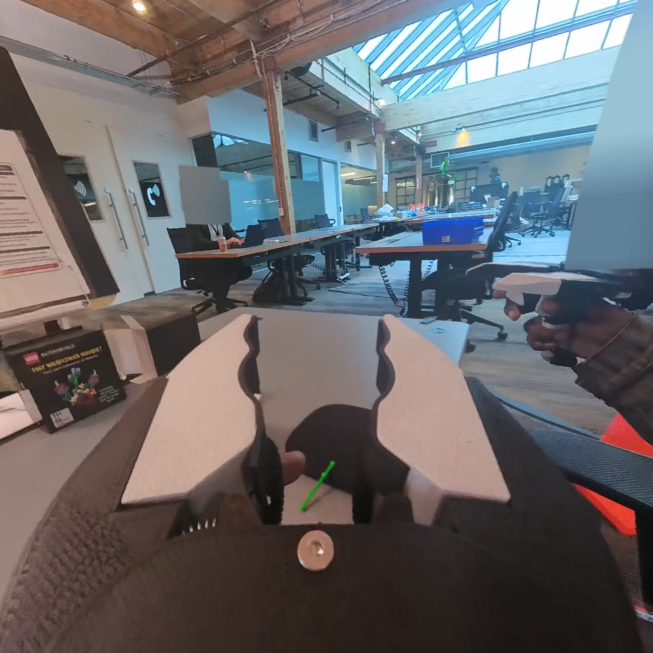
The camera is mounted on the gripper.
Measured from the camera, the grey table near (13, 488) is 34.8 centimetres away.
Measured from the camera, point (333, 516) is 28.7 centimetres away.
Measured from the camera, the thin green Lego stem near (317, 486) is 30.4 centimetres away.
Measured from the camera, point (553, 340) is 33.4 centimetres away.
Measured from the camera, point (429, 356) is 10.0 centimetres away.
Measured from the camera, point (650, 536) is 34.1 centimetres away.
